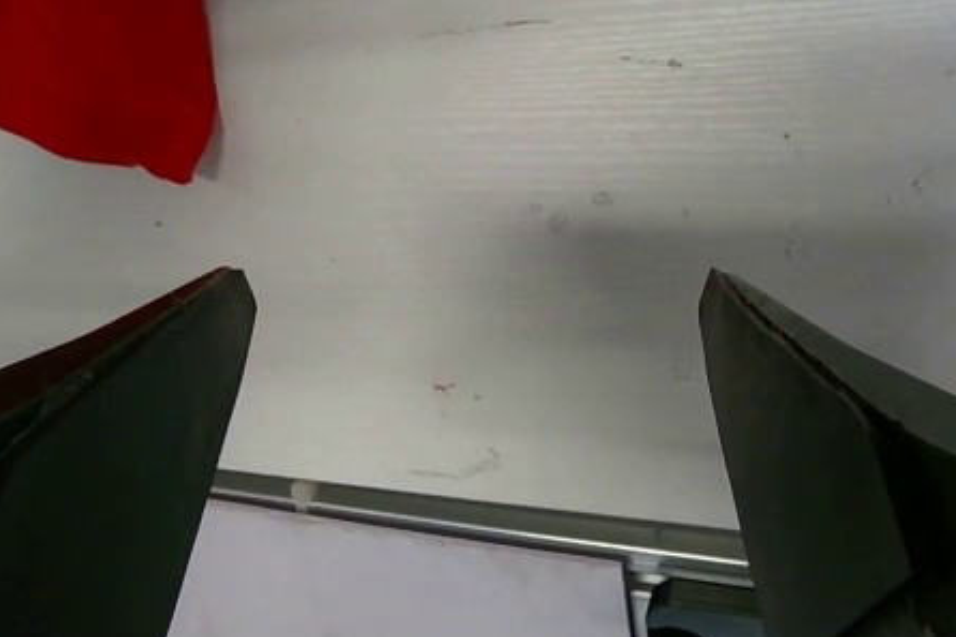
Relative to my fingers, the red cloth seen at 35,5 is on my left.
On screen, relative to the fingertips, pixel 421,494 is lower.
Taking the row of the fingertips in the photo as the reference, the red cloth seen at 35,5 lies above it.
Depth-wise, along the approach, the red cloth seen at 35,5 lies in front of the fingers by 134 millimeters.
